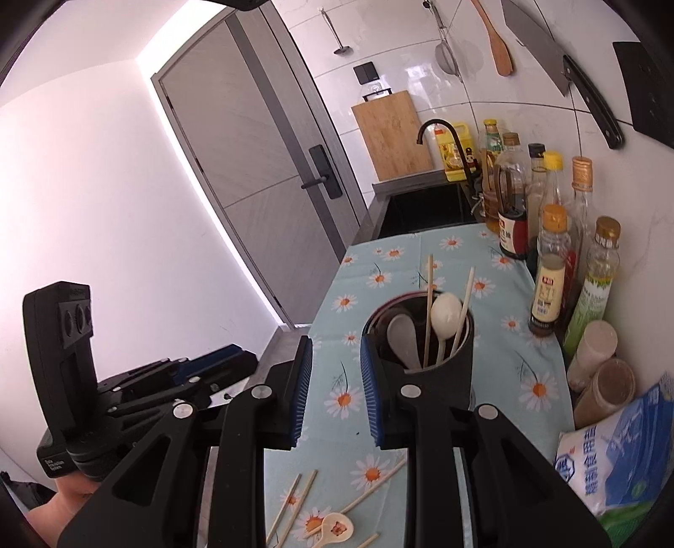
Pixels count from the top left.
- camera range gap the spot at pixel [478, 116] over the dark round utensil holder @ [438, 380] (cm): 55
- front-most of the spot at pixel [352, 161], the spot at pixel [269, 226]: spot at pixel [352, 161]
- camera-nearest of the spot at pixel [490, 132] and the spot at pixel [207, 310]: spot at pixel [490, 132]
- closest between the spot at pixel [460, 418] and the spot at pixel [496, 274]: spot at pixel [460, 418]
- point-to-point distance the spot at pixel [490, 132]–the dark round utensil holder @ [438, 380] (cm): 65
